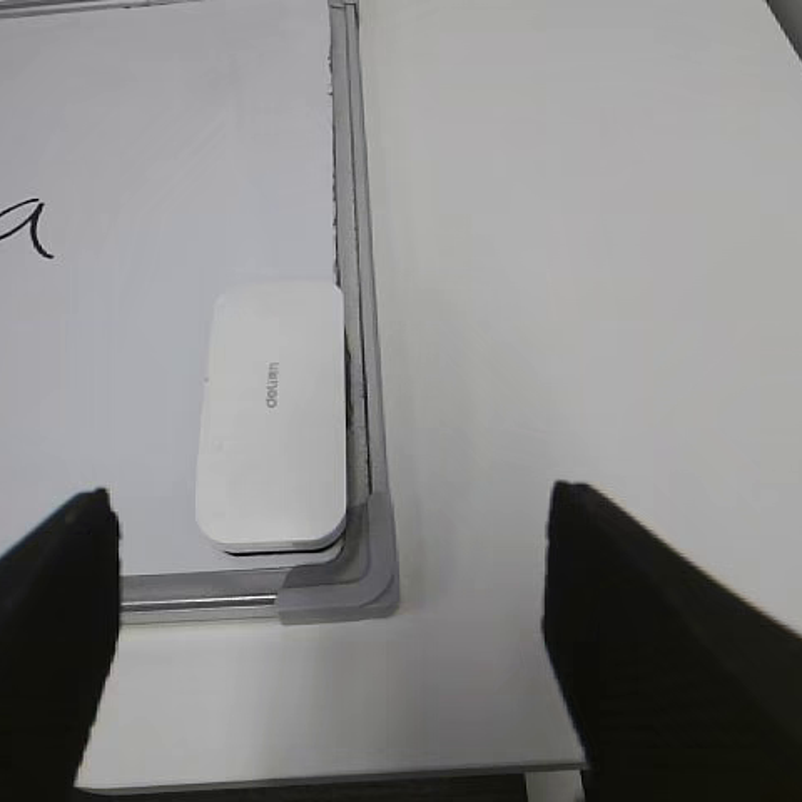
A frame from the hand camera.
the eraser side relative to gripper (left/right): left
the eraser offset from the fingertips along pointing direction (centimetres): 21.2
